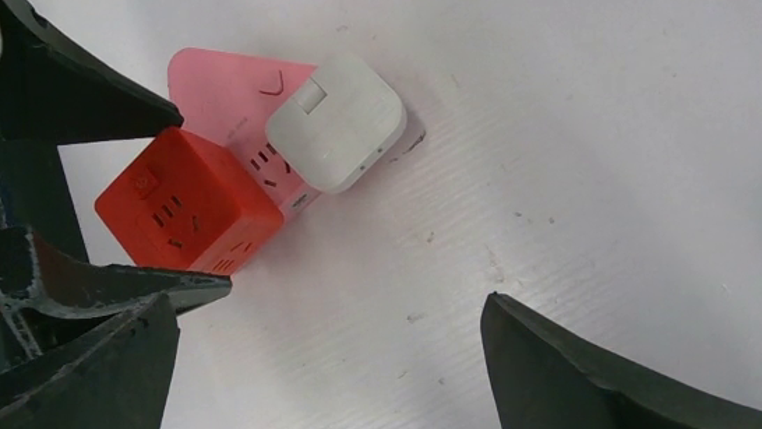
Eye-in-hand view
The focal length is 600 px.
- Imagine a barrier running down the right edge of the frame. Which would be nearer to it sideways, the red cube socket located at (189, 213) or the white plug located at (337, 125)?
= the white plug
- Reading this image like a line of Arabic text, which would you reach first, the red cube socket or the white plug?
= the white plug
